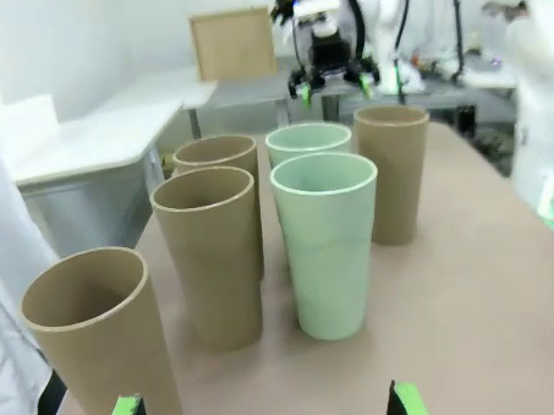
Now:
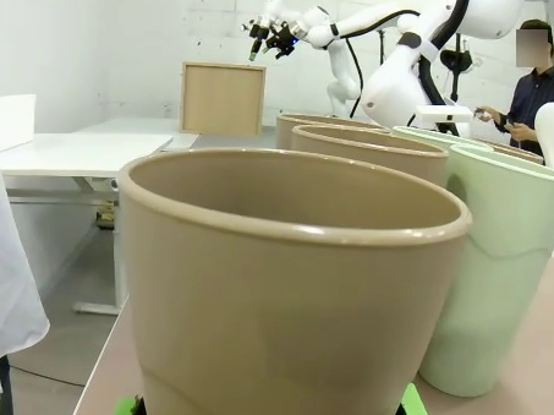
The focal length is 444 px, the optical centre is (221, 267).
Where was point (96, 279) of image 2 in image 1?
hidden
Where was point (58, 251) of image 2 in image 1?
[111, 214]
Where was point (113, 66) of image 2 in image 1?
[128, 28]
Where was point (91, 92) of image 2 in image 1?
[112, 58]
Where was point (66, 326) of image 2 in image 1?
hidden
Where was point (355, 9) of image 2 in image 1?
out of view
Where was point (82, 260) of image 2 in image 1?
[136, 216]
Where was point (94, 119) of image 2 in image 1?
[122, 82]
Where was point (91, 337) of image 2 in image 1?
hidden
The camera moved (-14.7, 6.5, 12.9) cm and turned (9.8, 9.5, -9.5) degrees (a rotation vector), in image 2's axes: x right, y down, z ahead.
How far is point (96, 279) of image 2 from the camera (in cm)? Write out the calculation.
Same point in image 1: hidden, so can't triangulate
Depth by eye ≈ 239.0 cm
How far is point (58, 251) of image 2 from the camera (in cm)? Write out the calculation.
Same point in image 1: (111, 214)
Lens distortion: too large to triangulate
Depth by eye ≈ 232.2 cm
